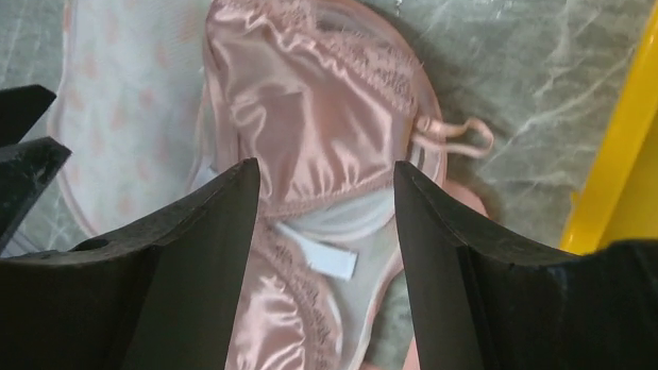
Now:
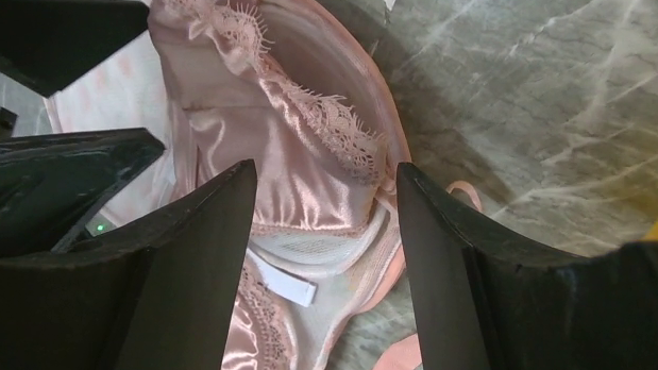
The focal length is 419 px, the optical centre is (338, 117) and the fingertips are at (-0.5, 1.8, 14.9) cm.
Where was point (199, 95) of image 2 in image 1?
[244, 88]
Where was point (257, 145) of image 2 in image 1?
[294, 128]
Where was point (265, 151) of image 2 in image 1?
[301, 132]
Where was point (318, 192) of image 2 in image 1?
[359, 145]
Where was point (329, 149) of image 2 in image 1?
[373, 87]
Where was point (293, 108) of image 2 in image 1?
[341, 62]
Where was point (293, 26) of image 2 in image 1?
[327, 19]
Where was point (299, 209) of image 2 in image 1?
[339, 174]
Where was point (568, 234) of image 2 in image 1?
[562, 148]
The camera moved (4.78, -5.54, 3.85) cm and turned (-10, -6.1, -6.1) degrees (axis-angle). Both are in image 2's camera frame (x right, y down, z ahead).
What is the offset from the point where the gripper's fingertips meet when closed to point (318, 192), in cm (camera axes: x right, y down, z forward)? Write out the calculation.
In image 1: (359, 145)
Lens distortion: small
Corrected for the turn = (359, 145) rotated by (10, 6.1, 6.1) degrees = (405, 76)
Parallax in y = 76 - 192 = -116 px
Pixels from centre = 76 - 117 = -41 px
Depth = (focal length * move down - pixels from centre * move ahead) / parallax = (419 * (-5.54) - (-41) * 3.85) / (-116) = (-2321.26 - (-157.85)) / (-116) = -2163.41 / (-116) = 18.7 cm
Right of the camera = (x - centre x) * depth / focal length = (318 - 338) * 18.7 / 419 = -0.9 cm
Down from the camera = (y - centre y) * depth / focal length = (192 - 117) * 18.7 / 419 = 3.3 cm
From the fingertips = (right, down, depth) - fingertips = (-0.9, 3.3, 18.7) - (-0.5, 1.8, 14.9) = (-0.4, 1.5, 3.8) cm
If I closed now, would that point be between the fingertips? no
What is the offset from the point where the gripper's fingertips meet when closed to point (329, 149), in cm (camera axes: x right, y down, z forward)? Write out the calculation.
In image 1: (373, 87)
Lens distortion: small
Corrected for the turn = (373, 87) rotated by (10, 6.1, 6.1) degrees = (427, 17)
Parallax in y = 17 - 149 = -132 px
Pixels from centre = 17 - 117 = -100 px
Depth = (focal length * move down - pixels from centre * move ahead) / parallax = (419 * (-5.54) - (-100) * 3.85) / (-132) = (-2321.26 - (-385)) / (-132) = -1936.26 / (-132) = 14.7 cm
Right of the camera = (x - centre x) * depth / focal length = (329 - 338) * 14.7 / 419 = -0.3 cm
Down from the camera = (y - centre y) * depth / focal length = (149 - 117) * 14.7 / 419 = 1.1 cm
From the fingertips = (right, down, depth) - fingertips = (-0.3, 1.1, 14.7) - (-0.5, 1.8, 14.9) = (0.2, -0.7, -0.2) cm
If I closed now, would that point be between the fingertips? yes
